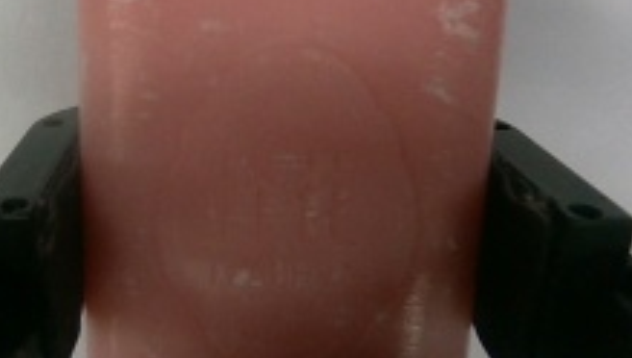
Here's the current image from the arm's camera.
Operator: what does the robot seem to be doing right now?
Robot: Gripping or picking up an object
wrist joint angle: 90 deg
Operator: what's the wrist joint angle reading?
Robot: 90 degrees
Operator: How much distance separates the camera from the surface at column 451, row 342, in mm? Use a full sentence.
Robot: The surface at column 451, row 342 has a depth from the camera of 81mm.
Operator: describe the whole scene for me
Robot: A pink, soap-like bar with a faint oval imprint fills the middle of the view. A black gripper jaw sits on each side of it, and the background is plain and light grey.
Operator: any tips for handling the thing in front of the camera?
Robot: Keep an even, moderate grip on both sides, since the smooth surface could slip or get marked.
